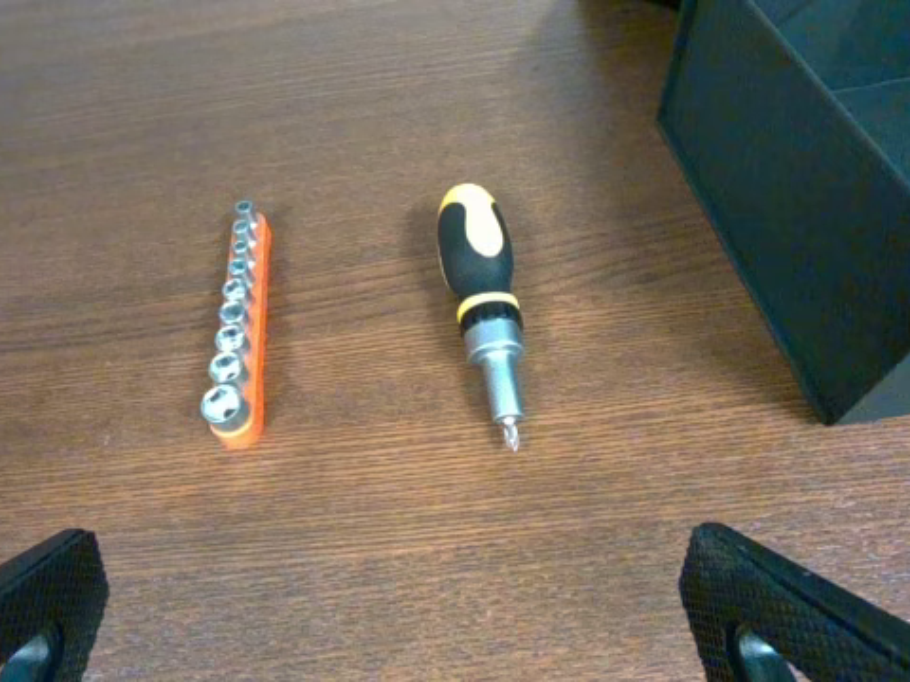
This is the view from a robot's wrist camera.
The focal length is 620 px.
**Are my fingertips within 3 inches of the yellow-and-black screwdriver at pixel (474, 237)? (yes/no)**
No

